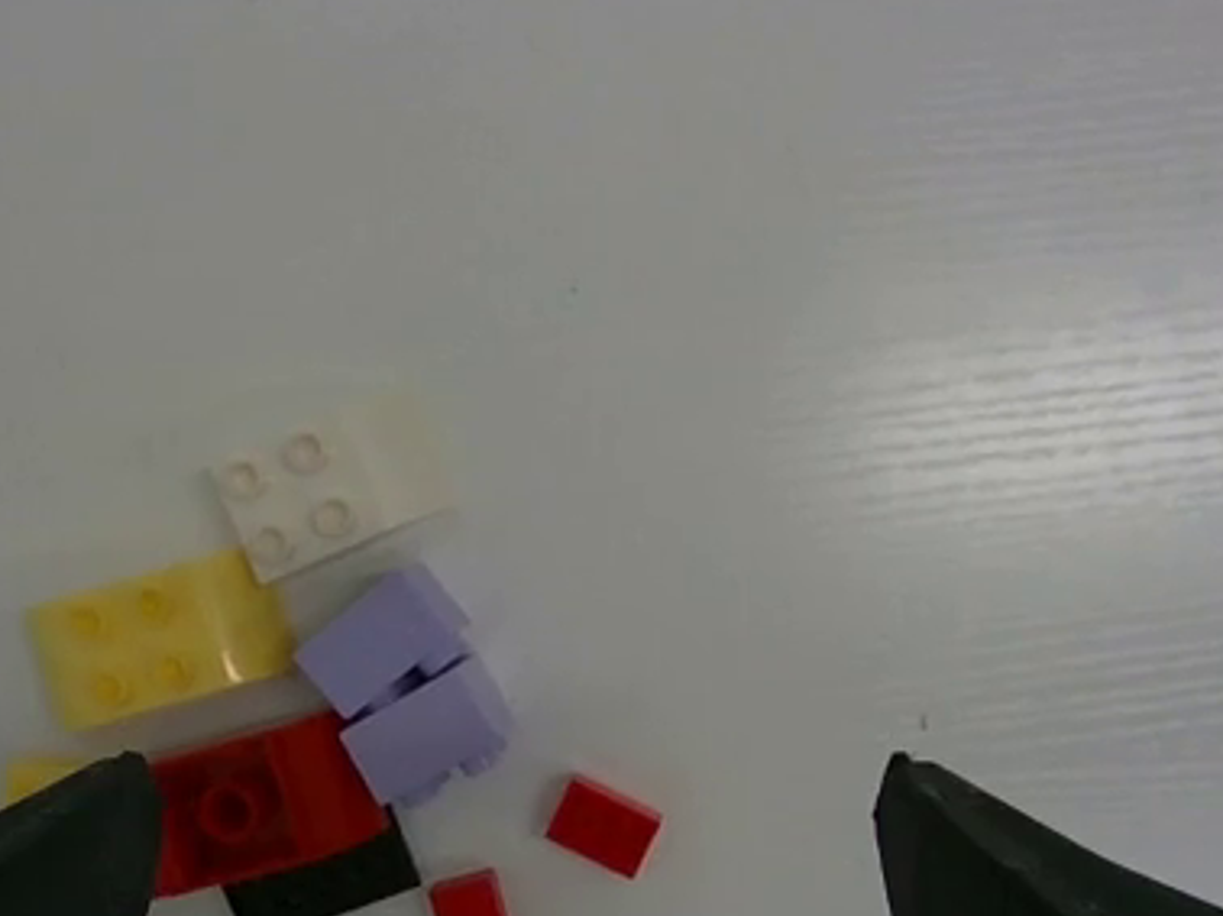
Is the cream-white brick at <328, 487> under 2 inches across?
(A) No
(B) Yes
(B)
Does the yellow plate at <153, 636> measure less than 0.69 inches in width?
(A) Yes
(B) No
(B)
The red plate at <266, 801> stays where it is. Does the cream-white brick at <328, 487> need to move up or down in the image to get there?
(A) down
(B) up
(A)
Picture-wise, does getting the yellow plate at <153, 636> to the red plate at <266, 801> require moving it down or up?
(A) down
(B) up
(A)
